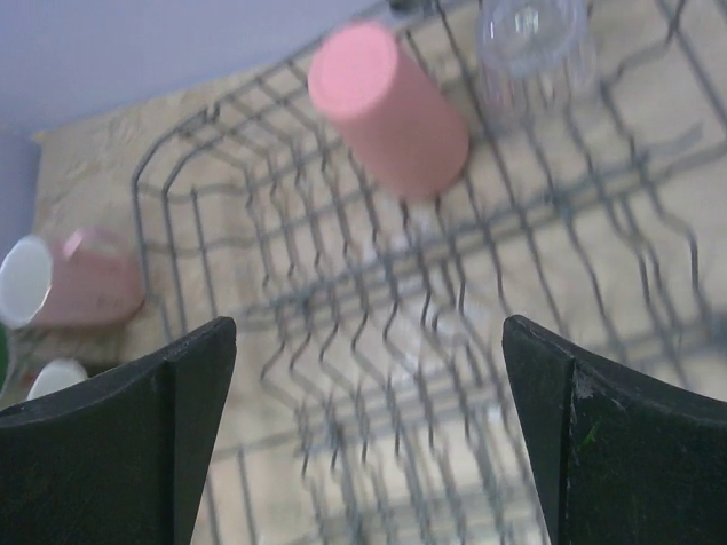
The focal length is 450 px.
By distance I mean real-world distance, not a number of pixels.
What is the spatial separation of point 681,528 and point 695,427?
0.019 meters

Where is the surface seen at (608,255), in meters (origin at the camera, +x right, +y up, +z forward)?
(0.173, 0.012, 0.313)

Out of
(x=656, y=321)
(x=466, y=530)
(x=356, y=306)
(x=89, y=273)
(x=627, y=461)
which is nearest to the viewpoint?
(x=627, y=461)

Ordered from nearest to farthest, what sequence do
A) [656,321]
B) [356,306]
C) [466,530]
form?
[656,321], [466,530], [356,306]

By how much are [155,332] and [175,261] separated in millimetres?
81

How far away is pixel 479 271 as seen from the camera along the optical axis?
0.351 metres

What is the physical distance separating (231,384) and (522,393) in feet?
1.195

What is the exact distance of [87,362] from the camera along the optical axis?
47.4 centimetres

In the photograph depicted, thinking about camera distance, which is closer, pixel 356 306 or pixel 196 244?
pixel 356 306

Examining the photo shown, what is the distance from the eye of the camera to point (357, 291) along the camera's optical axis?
1.290 feet

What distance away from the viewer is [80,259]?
42.9cm

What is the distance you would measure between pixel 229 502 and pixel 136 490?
386mm

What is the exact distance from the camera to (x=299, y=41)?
455 millimetres

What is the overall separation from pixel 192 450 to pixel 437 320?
10.50 inches

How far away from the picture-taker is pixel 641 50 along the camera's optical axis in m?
0.321

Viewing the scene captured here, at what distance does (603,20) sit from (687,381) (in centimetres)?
26.8

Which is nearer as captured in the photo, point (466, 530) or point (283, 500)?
point (466, 530)

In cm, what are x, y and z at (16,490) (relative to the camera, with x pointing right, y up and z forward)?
(-4.7, -2.9, 6.0)

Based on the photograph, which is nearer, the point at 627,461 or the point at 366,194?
the point at 627,461

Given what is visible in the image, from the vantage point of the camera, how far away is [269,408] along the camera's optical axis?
16.43 inches

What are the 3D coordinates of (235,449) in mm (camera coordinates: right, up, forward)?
(-123, -169, 427)

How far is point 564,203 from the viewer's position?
1.082ft

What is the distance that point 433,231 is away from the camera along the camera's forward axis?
0.371m
